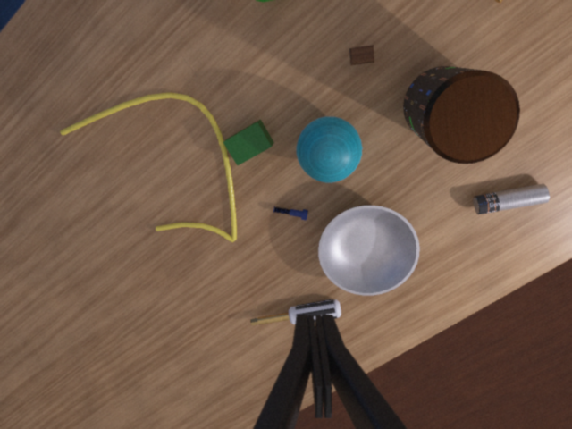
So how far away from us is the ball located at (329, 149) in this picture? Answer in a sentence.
It's roughly 0.399 m from the lens.
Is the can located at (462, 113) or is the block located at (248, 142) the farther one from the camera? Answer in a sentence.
The block is further.
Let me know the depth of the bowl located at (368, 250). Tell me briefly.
0.500 m, roughly.
